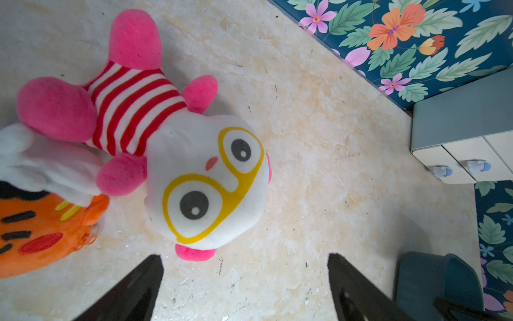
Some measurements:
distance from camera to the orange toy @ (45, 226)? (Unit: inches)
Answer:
4.7 inches
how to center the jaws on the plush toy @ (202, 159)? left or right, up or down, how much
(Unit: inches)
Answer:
left 1.4 inches; up 1.1 inches
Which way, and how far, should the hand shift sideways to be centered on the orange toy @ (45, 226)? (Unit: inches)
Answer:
left 5.4 inches
